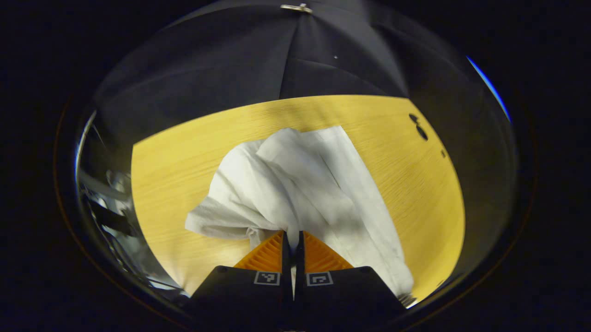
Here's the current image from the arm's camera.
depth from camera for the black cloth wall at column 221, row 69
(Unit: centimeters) Close to 33.2 centimeters.
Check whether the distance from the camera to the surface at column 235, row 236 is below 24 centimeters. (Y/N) Y
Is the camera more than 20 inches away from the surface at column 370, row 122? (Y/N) N
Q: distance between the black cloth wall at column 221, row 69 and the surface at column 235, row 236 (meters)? Estimated: 0.521 meters.
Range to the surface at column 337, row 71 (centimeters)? That's 39.9 centimeters.
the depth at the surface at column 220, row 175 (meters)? It's roughly 0.145 meters from the lens.
